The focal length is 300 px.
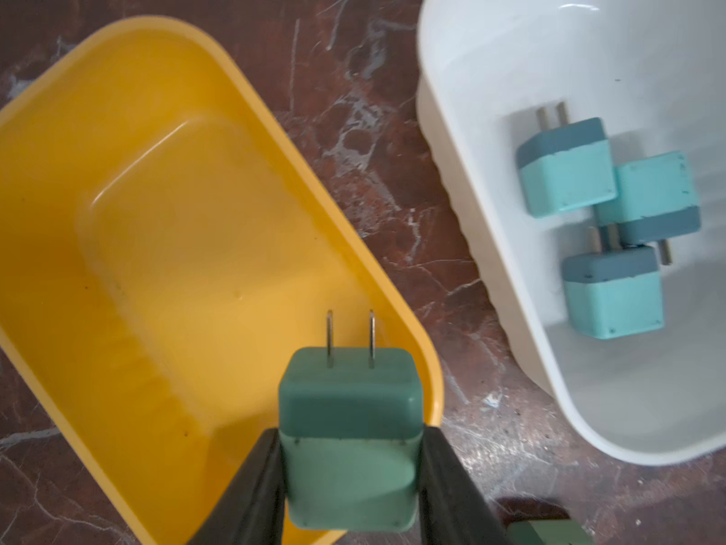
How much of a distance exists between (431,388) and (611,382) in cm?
13.2

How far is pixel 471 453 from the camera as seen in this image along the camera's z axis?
0.688 feet

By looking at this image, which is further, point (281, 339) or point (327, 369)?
point (281, 339)

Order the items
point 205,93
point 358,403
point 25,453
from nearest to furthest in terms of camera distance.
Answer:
point 358,403 → point 205,93 → point 25,453

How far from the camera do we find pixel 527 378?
21.0 centimetres

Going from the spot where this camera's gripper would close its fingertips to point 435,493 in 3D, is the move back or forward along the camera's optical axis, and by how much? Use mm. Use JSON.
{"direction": "back", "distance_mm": 22}

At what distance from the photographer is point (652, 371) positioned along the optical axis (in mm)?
191

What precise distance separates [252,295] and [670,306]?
0.904ft

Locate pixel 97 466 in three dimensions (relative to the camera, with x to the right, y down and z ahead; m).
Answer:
(-0.125, 0.086, 0.139)

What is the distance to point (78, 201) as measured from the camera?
189 mm

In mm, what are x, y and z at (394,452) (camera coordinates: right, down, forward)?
(8, 46, 84)

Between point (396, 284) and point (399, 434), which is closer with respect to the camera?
point (399, 434)

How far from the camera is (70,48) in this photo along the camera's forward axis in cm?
20.1

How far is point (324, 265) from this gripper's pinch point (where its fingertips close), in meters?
0.121

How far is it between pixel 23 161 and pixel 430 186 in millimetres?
230

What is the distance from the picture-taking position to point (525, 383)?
210 millimetres

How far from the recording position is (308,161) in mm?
205

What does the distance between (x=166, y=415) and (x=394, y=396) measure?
0.567ft

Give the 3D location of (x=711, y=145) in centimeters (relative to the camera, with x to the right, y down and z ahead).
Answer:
(20.0, -6.9, 18.3)

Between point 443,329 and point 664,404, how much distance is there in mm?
117

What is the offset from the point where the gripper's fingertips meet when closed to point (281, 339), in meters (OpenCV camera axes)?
(-0.051, -0.008, 0.107)

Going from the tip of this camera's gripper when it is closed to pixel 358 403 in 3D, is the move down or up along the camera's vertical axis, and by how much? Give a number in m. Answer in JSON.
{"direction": "up", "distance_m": 0.017}

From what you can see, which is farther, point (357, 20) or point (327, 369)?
point (357, 20)

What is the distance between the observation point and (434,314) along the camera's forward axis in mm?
208

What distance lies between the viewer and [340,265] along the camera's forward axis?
20.1 cm

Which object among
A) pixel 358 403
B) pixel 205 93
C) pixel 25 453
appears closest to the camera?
pixel 358 403

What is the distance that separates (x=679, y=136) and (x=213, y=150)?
0.967ft
